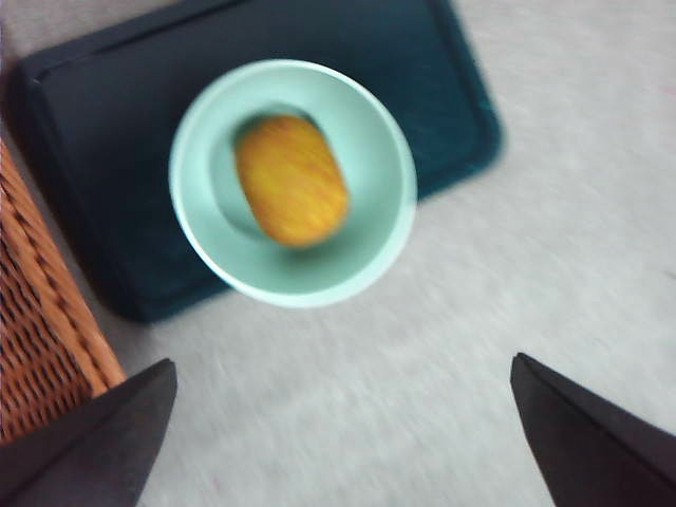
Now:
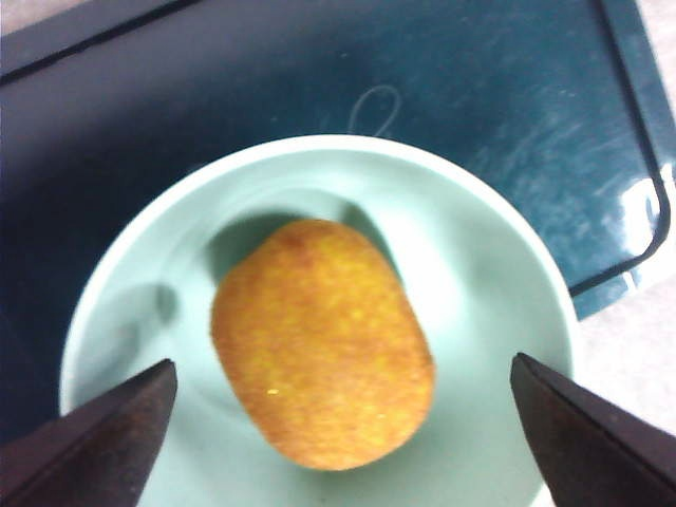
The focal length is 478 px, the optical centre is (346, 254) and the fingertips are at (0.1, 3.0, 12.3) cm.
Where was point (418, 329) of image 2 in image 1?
[337, 169]
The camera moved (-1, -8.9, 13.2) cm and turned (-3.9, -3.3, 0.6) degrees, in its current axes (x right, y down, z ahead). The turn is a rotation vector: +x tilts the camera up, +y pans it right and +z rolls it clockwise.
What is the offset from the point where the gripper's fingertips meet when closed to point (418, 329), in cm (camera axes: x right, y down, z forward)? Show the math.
Match in image 1: (337, 169)
Lens distortion: small
Corrected for the turn = (337, 169) rotated by (3.9, 3.3, -0.6) degrees = (364, 135)
Shift in y = 135 - 329 = -194 px
Pixels from centre = 135 - 254 = -119 px
Depth = (focal length · move down - pixels from centre · move ahead) / shift = (478 · (-8.9) - (-119) · 13.2) / (-194) = (-4254.2 - (-1570.8)) / (-194) = -2683.4 / (-194) = 13.8 cm
Right of the camera = (x - centre x) · depth / focal length = (418 - 346) · 13.8 / 478 = 2.1 cm
Down from the camera = (y - centre y) · depth / focal length = (329 - 254) · 13.8 / 478 = 2.2 cm
From the fingertips = (right, down, depth) - fingertips = (2.1, 2.2, 13.8) - (0.1, 3.0, 12.3) = (2.0, -0.8, 1.5) cm
If I closed now, would that point be between the fingertips? no
